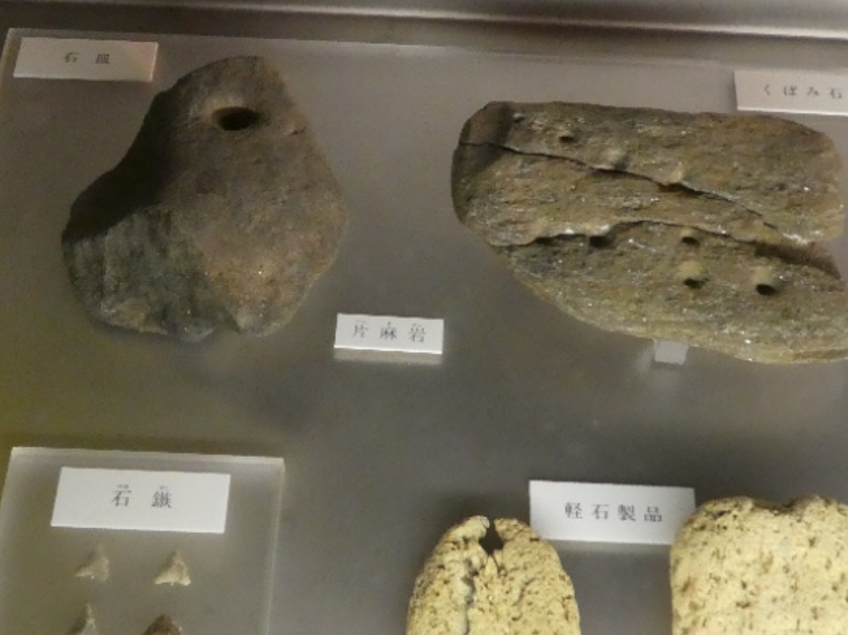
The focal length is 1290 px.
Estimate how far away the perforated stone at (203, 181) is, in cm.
67.6
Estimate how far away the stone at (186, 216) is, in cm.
67.6
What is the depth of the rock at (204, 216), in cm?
67.6
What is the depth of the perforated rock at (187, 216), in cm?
67.6
